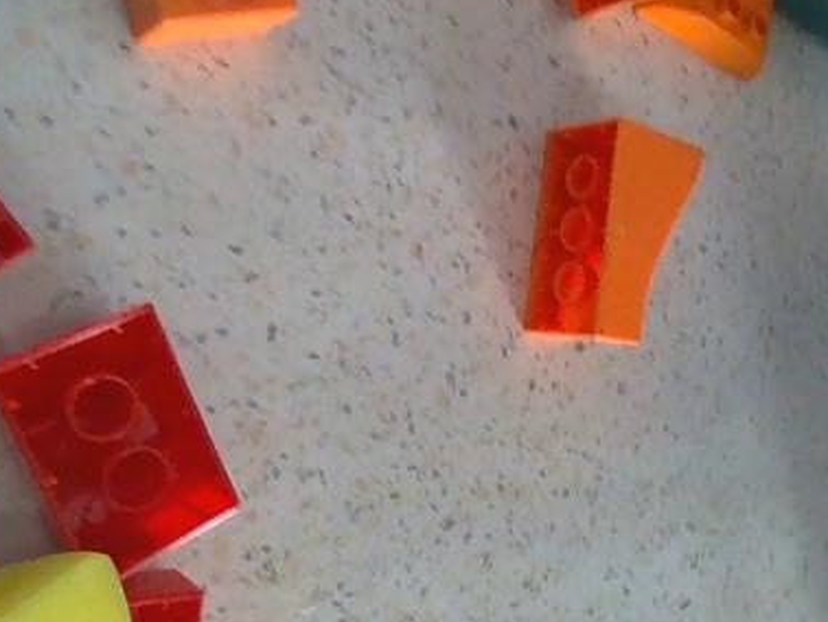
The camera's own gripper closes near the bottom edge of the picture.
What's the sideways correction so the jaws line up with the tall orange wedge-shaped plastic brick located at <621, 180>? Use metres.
right: 0.021 m
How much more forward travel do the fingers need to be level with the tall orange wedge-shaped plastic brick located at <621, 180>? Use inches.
~6.4 in
